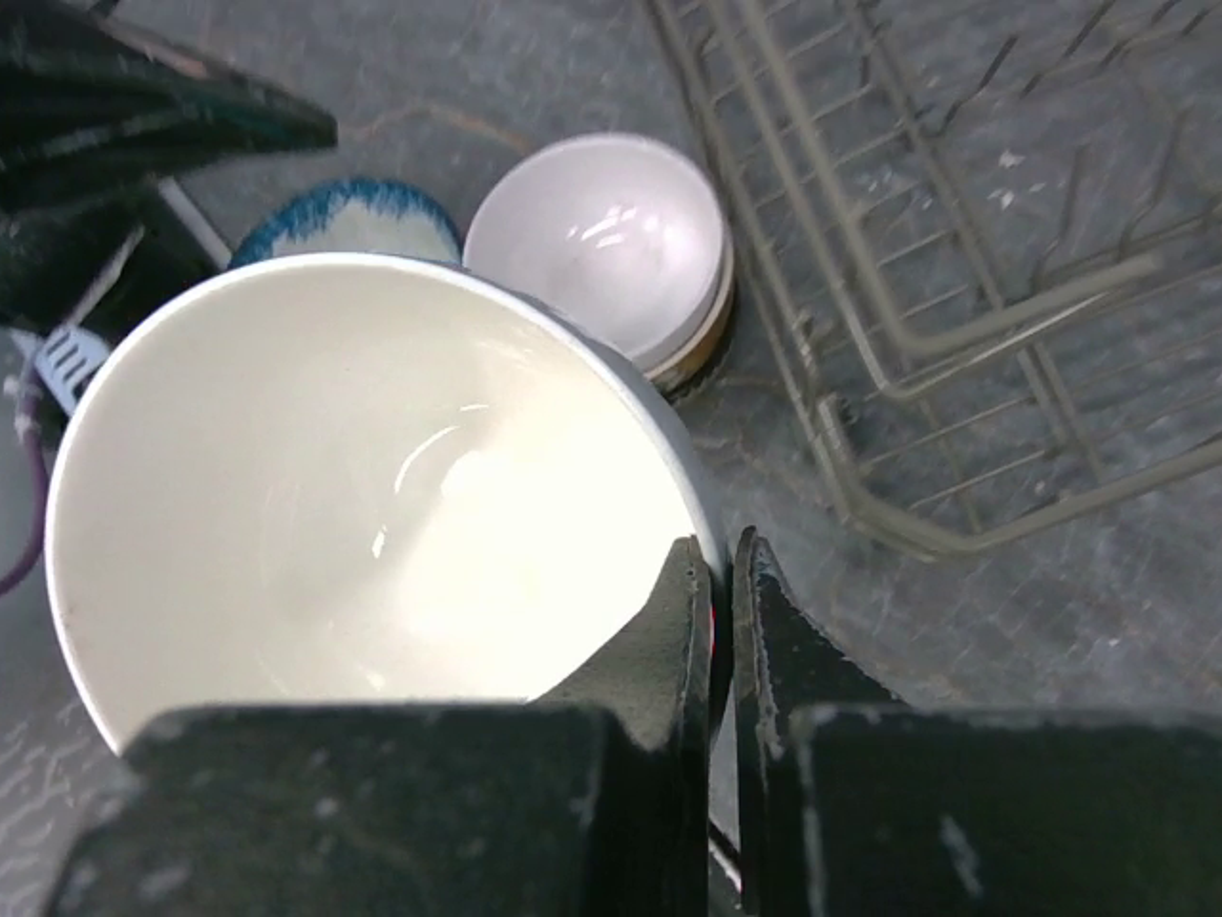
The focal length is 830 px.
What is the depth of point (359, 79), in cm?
51.0
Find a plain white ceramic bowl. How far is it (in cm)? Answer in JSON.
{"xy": [377, 501], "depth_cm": 18.0}
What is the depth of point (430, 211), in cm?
37.4
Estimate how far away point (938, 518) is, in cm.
40.8
